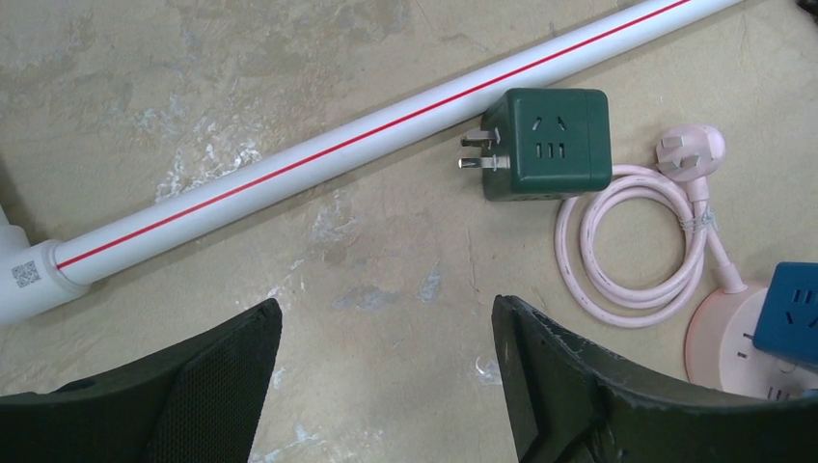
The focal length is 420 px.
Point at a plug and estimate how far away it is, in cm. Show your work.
Pixel: (540, 139)
Edge pixels: (473, 146), (610, 141)
Size in the image = √((610 − 473)² + (146 − 141)²) = 137 px
True size ≈ 7.6 cm
Distance = focal length × true size / size in the image = 420 × 7.6 / 137 = 23.3 cm
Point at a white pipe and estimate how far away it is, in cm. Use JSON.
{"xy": [109, 250], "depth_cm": 21.4}
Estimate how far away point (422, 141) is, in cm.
26.6
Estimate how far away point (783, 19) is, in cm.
30.5
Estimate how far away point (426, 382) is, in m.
0.262
